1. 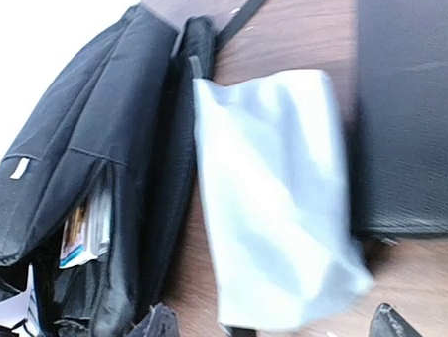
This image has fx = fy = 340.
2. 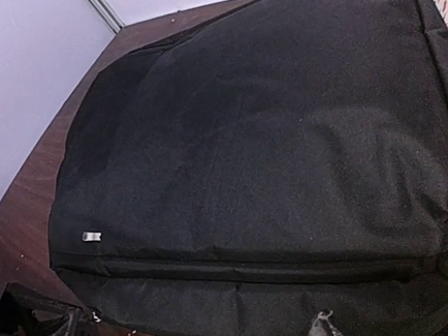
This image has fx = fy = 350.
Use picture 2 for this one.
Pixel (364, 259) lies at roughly 17 cm from the camera.
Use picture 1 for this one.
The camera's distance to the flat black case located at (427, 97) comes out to 18 cm.
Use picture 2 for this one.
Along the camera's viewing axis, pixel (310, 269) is 18 cm out.
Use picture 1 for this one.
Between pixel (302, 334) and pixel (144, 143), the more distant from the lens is pixel (144, 143).
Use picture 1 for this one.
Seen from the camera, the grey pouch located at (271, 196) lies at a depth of 19 cm.
